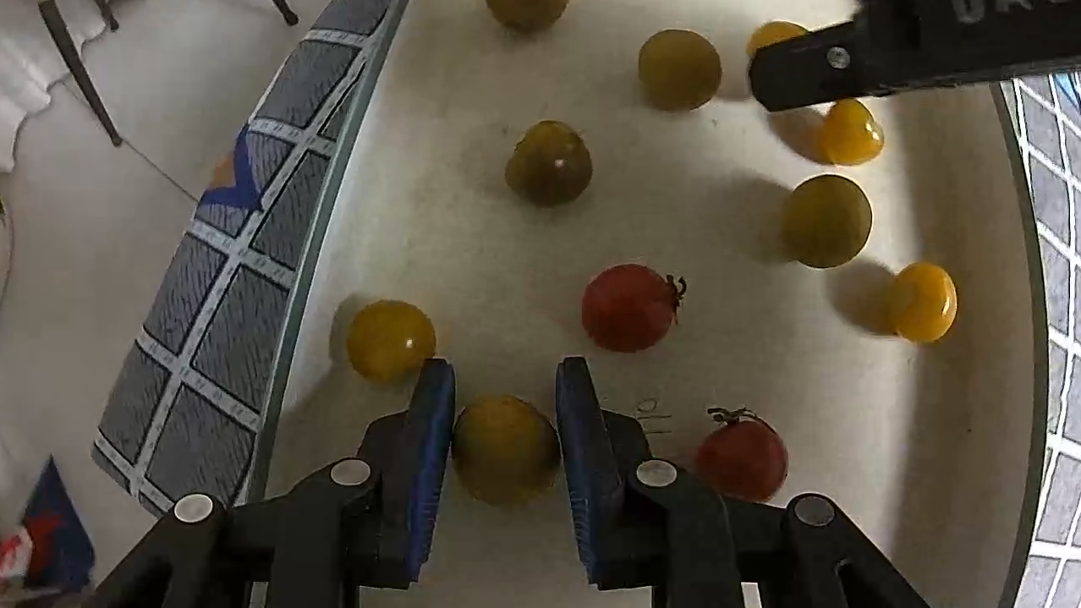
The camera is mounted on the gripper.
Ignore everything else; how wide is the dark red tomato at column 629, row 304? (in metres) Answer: Somewhere near 0.022 m.
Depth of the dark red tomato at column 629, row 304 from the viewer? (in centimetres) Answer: Maybe 11.5 cm.
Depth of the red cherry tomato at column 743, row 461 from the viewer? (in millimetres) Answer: I'd estimate 103 mm.
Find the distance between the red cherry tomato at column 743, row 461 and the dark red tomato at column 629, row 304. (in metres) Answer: It's about 0.046 m.
